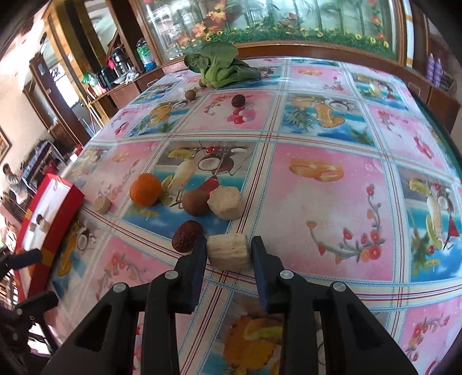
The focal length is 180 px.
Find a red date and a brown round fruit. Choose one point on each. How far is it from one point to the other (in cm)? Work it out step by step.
Red date: at (187, 236), depth ≈ 12.7 cm
Brown round fruit: at (195, 202), depth ≈ 13.6 cm
Gap in the image plane ≈ 2.5 cm
Depth gap = 13.6 - 12.7 = 0.9 cm
Distance = √(gap in the image plane² + depth gap²) = √(2.5² + 0.9²) = 2.7 cm
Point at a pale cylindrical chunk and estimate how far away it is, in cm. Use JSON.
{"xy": [227, 251], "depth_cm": 10.6}
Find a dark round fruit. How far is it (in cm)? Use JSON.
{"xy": [238, 101], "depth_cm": 23.2}
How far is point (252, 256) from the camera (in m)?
0.11
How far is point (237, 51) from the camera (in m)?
0.25
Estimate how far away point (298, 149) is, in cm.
16.5
